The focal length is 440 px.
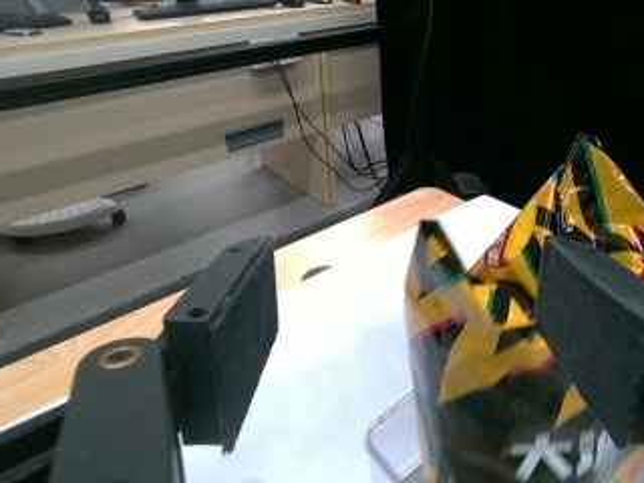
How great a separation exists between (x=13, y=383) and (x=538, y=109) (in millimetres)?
1347

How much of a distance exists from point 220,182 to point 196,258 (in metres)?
0.606

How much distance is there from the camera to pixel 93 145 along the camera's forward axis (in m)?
1.264

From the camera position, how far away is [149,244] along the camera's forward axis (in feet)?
5.544

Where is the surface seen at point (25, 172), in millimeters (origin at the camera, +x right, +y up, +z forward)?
(-767, 181, 1206)

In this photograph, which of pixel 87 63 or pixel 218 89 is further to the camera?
pixel 218 89

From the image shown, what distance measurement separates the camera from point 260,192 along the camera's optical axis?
77.79 inches

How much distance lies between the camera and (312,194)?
187.5cm

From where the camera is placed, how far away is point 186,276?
1.511m

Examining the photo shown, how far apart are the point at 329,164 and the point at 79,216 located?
0.949 m

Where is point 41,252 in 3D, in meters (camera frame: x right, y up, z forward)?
(-1.025, -0.040, 1.699)

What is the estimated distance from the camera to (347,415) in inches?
12.51

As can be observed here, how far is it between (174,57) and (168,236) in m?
0.716

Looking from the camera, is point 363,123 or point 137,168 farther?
point 363,123

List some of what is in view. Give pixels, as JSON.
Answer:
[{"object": "bag", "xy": [508, 302]}]

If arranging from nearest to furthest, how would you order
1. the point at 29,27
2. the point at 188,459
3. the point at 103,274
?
the point at 188,459 → the point at 29,27 → the point at 103,274

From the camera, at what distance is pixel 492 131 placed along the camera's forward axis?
4.583 feet

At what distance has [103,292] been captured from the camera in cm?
147.5
